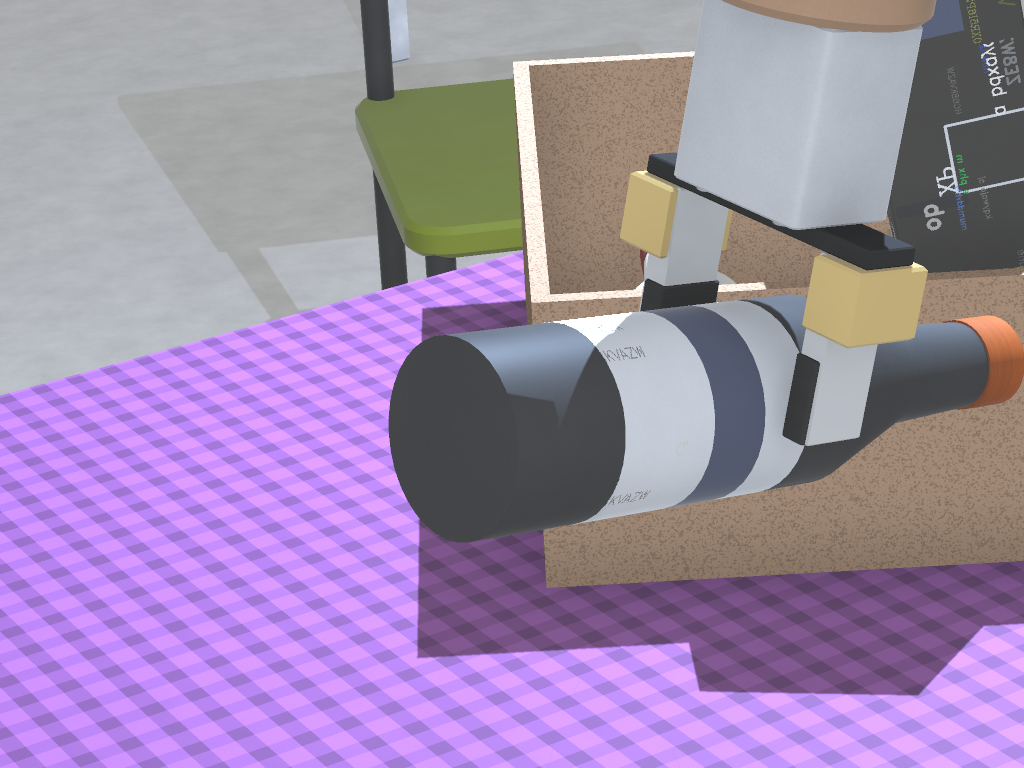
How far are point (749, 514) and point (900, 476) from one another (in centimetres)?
6.0

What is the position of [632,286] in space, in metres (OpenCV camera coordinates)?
(0.058, -0.047, 1.412)

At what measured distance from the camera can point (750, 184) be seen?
2.869ft

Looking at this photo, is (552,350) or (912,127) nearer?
(552,350)

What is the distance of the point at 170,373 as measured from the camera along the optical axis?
136.1cm

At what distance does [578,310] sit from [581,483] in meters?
0.27

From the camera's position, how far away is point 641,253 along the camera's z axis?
136.9cm

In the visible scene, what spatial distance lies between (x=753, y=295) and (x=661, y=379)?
24.9 cm

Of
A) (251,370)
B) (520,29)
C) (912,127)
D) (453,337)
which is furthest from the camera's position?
(520,29)

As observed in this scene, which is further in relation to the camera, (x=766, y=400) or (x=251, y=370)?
(x=251, y=370)

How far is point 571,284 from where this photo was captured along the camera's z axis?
4.628 ft

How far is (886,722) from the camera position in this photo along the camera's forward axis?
103.9 cm

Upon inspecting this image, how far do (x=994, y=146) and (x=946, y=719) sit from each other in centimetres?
22.0

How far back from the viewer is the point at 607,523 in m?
1.14

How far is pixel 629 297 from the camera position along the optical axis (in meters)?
1.10

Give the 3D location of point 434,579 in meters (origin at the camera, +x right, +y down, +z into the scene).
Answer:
(-0.030, 0.077, 1.158)

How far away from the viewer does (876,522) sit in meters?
1.14
